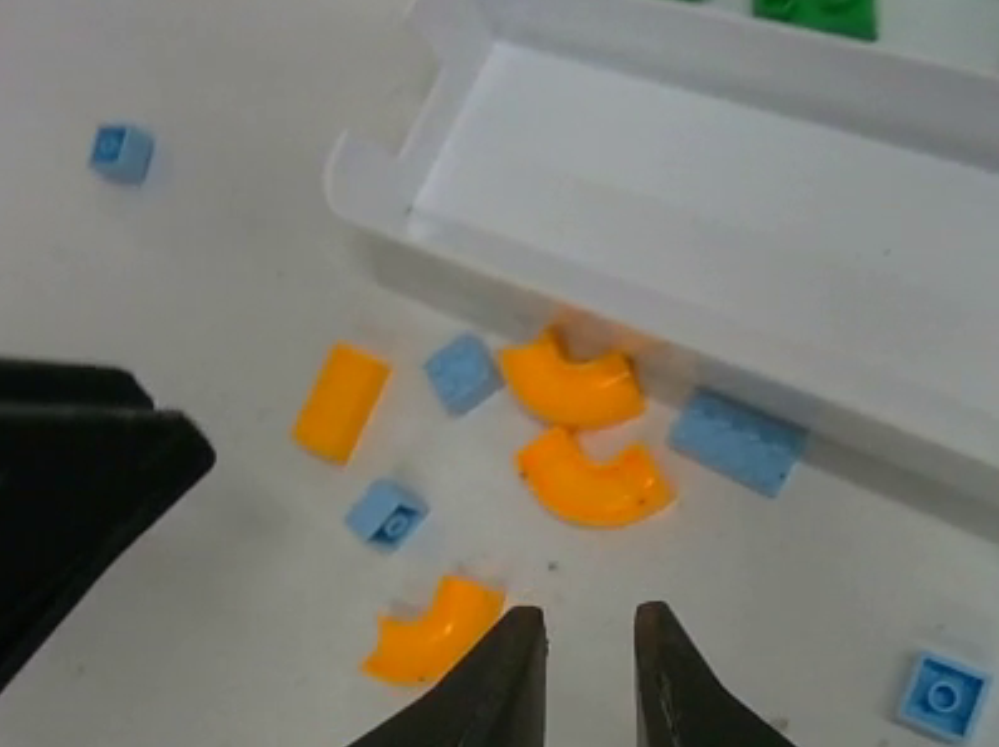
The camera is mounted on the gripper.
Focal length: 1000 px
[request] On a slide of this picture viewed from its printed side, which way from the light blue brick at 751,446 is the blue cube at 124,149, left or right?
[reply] Left
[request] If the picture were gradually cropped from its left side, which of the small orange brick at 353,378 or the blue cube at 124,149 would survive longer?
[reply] The small orange brick
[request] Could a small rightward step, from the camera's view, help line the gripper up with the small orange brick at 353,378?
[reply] No
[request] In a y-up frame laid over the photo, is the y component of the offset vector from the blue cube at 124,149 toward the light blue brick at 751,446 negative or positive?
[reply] Negative
